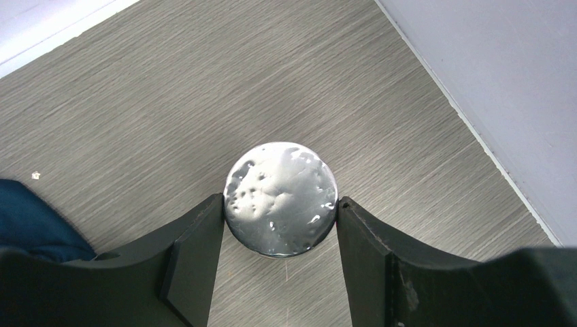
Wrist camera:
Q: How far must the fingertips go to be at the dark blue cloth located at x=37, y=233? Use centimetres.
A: 24.7
